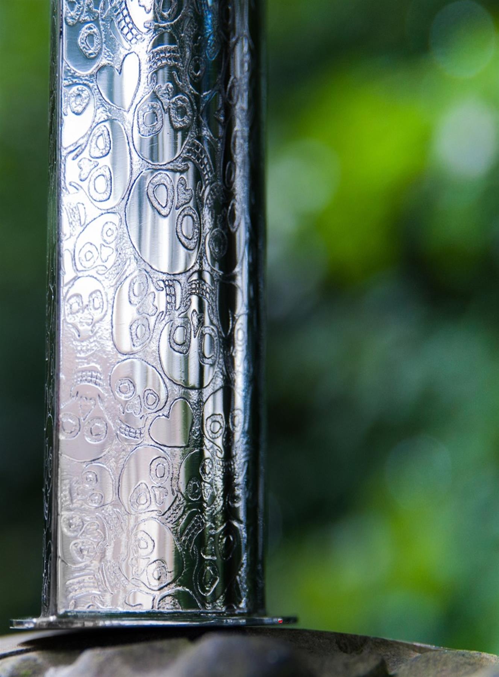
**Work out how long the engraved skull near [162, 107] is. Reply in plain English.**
20 millimetres or so.

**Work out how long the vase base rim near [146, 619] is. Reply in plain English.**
41 millimetres or so.

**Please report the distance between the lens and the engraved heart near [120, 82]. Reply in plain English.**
It's roughly 179 millimetres from the lens.

